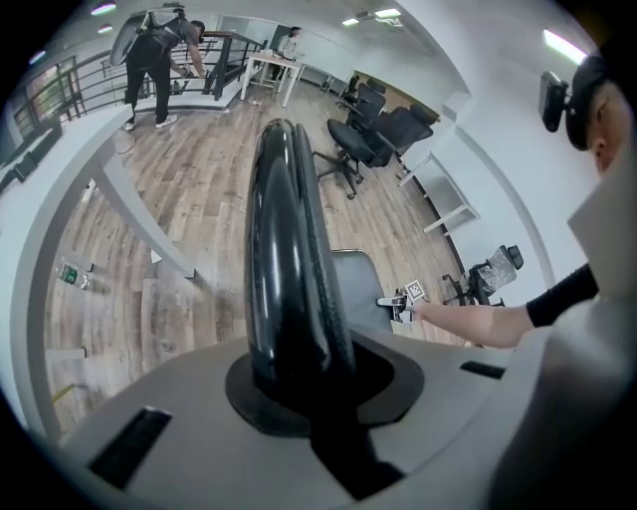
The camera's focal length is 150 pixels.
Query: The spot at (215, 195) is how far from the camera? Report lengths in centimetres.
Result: about 86.5 centimetres
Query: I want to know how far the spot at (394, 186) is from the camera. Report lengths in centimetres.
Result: about 215.0 centimetres
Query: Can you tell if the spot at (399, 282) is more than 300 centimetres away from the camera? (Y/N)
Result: N
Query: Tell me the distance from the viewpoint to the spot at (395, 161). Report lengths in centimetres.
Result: about 288.7 centimetres
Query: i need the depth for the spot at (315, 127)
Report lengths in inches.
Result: about 77.1 inches
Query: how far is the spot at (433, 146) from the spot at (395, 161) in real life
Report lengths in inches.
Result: about 34.9 inches
